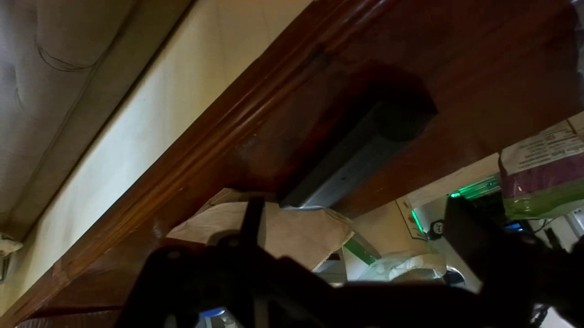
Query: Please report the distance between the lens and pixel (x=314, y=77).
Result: 205 millimeters
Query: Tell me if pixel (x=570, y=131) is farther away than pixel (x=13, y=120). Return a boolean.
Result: False
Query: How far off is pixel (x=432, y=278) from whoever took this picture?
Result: 633 millimeters
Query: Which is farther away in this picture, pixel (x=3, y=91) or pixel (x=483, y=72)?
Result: Pixel (x=3, y=91)
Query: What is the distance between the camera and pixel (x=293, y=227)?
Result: 364 millimeters
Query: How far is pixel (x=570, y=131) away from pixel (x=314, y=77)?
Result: 367 millimeters
